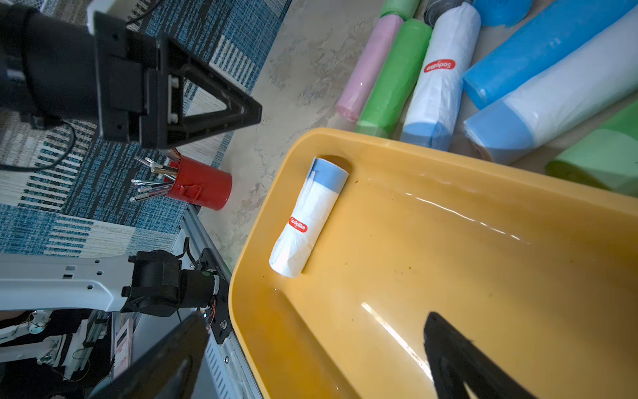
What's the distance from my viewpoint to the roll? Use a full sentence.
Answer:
The roll appears at a camera distance of 28.4 centimetres.
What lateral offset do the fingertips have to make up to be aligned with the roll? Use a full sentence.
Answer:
With respect to the gripper tips, the lateral displacement of the roll is 1.2 centimetres left.
